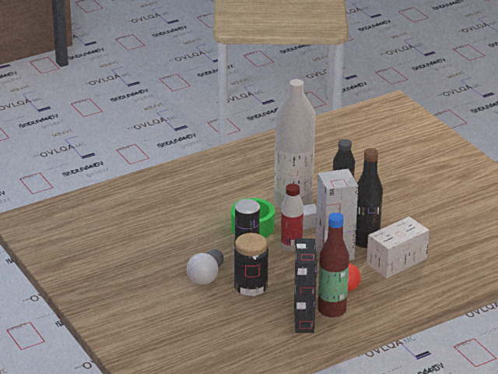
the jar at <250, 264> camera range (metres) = 3.3
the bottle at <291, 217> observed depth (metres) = 3.4
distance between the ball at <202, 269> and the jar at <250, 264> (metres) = 0.1
